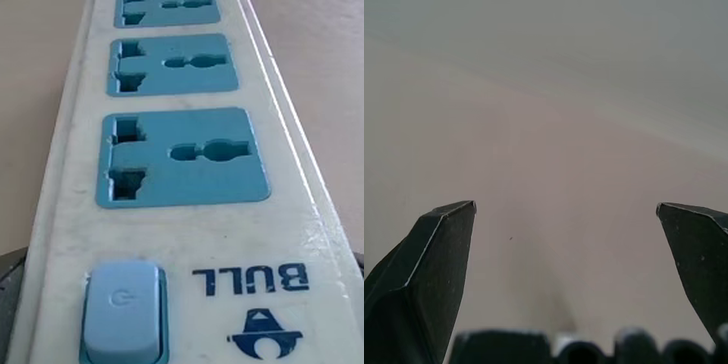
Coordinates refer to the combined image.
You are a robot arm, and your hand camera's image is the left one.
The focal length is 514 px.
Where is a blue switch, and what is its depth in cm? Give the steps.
Position in the image: (124, 315)
Endpoints: (82, 317), (167, 317)
Span in the image = 167 − 82 = 85 px
Actual span ≈ 1.3 cm
Depth = focal length × actual span / span in the image = 514 × 1.3 / 85 = 7.9 cm
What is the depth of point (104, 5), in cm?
17.3
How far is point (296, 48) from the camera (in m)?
0.214
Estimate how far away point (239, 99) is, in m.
0.121
